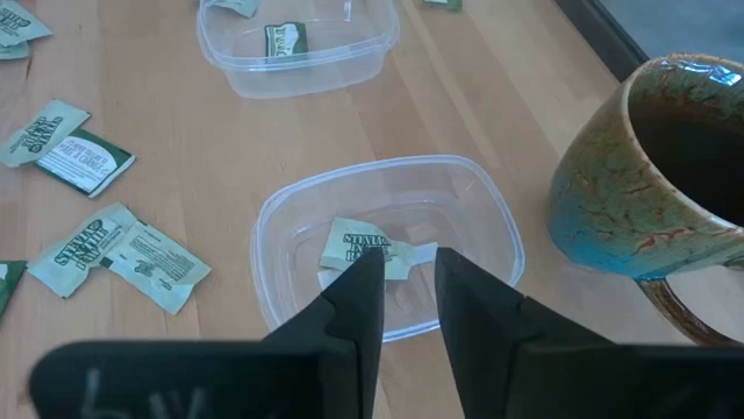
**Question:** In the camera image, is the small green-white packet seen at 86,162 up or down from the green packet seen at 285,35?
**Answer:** down

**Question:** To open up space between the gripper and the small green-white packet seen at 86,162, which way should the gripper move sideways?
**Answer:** right

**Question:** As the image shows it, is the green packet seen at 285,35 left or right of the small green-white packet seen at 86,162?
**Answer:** right

